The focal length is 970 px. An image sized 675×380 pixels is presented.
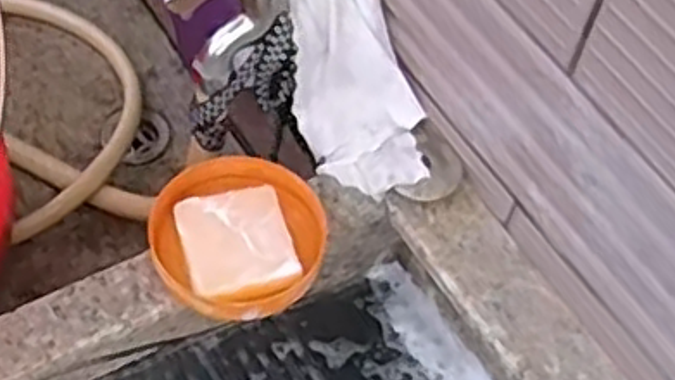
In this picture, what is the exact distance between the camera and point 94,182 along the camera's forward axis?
78.9cm

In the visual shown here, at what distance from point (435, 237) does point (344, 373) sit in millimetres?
118

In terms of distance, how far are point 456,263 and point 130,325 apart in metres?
0.186

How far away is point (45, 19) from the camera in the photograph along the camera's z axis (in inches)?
35.65

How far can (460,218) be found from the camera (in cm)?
57.2

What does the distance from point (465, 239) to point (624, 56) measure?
0.159m

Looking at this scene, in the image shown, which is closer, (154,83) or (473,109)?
(473,109)

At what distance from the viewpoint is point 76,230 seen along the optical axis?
31.52 inches

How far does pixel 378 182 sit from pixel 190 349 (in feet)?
0.523

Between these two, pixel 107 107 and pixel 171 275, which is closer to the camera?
pixel 171 275

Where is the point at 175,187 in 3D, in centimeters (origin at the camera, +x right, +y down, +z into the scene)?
(-9.2, -0.1, 54.9)

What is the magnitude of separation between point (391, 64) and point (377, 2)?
0.121 ft

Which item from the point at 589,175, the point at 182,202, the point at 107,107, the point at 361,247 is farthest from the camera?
the point at 107,107

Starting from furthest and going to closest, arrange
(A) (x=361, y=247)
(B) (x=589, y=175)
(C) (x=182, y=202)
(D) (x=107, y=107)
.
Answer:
(D) (x=107, y=107) > (A) (x=361, y=247) > (C) (x=182, y=202) > (B) (x=589, y=175)

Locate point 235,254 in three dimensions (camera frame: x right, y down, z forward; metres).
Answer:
(-0.056, 0.035, 0.524)

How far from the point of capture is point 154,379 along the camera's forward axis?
0.585 metres

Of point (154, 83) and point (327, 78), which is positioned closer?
point (327, 78)

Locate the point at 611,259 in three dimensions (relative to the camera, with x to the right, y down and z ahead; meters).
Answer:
(0.138, 0.036, 0.500)

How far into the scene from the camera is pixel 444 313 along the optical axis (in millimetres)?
651

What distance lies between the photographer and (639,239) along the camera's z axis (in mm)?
478

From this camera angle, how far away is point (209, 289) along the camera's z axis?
509 millimetres

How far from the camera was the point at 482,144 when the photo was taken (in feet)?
1.848

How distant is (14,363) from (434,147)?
0.272 m
